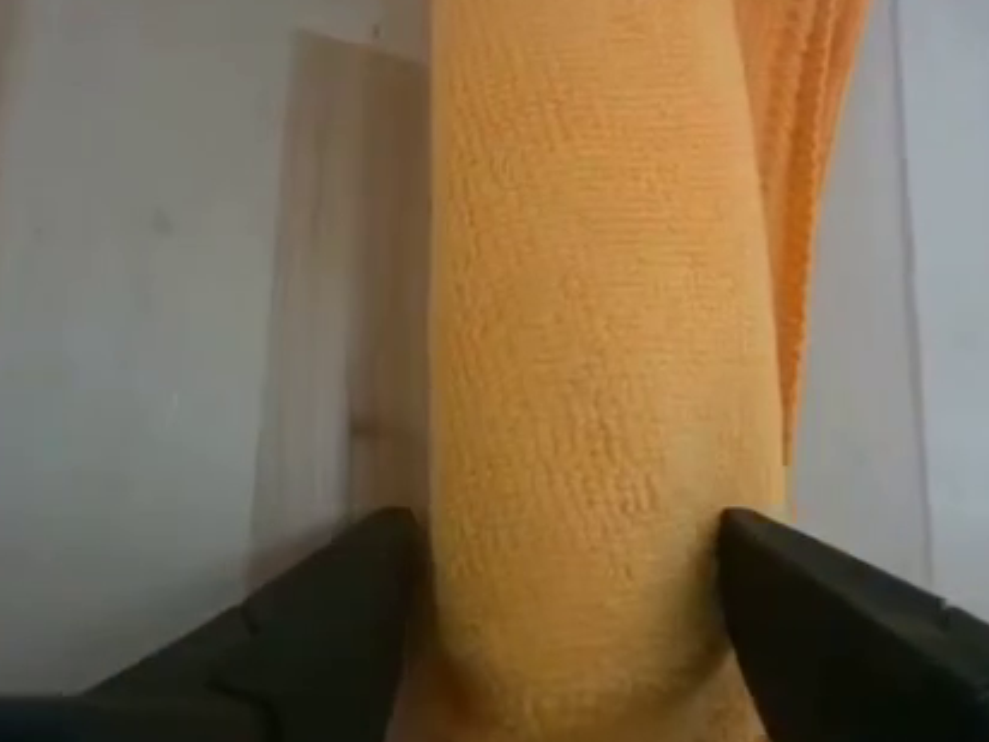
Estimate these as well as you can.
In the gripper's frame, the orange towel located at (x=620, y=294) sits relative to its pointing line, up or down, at 1.3 inches up.
